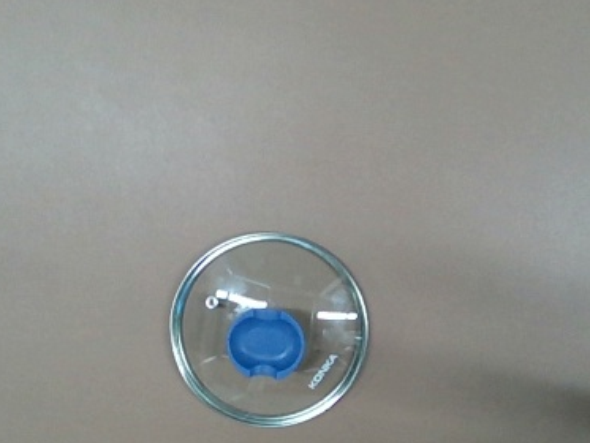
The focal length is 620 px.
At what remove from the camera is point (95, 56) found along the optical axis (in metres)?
0.538

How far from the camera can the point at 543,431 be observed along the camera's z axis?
1.771ft

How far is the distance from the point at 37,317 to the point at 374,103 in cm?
35.5

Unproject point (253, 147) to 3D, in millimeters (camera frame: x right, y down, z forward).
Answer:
(-36, -63, 538)

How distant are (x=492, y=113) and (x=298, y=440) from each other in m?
0.336

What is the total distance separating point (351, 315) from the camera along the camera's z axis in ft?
1.771

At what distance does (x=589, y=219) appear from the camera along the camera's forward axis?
533 millimetres

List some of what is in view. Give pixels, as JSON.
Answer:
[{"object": "glass lid", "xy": [268, 329]}]

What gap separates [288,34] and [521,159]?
227 millimetres

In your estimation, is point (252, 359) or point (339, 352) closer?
point (252, 359)

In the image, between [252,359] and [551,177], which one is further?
[551,177]

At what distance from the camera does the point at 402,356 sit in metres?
0.541

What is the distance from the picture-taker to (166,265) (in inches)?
21.36

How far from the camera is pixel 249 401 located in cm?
54.5

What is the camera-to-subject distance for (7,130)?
0.541 meters

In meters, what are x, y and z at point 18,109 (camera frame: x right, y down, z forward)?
(-0.243, -0.097, 0.541)

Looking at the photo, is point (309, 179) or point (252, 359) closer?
point (252, 359)

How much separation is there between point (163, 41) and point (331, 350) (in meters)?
0.306
